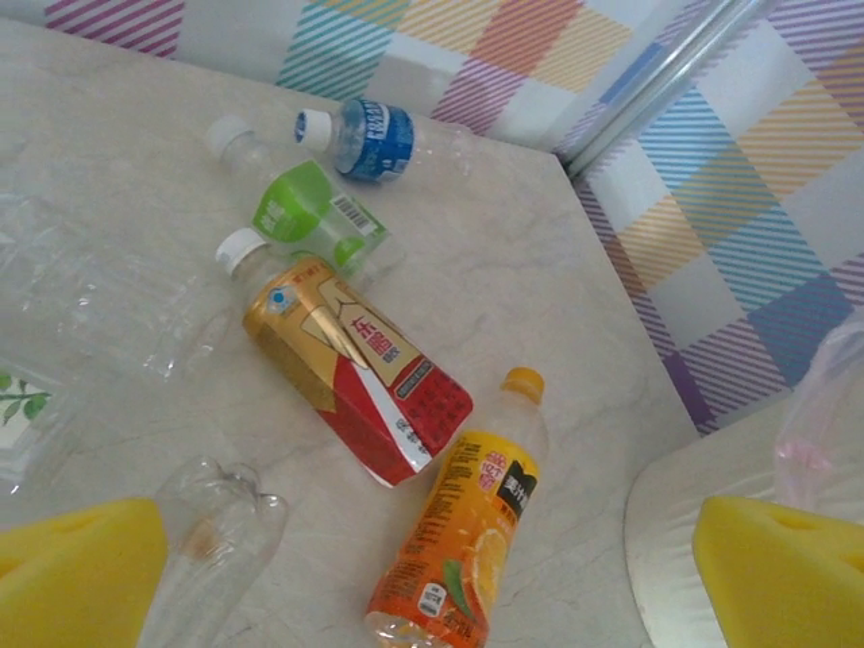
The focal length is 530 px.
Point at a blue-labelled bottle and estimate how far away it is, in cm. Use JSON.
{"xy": [373, 142], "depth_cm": 42.5}
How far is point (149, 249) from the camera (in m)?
0.337
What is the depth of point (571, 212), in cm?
65.0
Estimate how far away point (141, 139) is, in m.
0.375
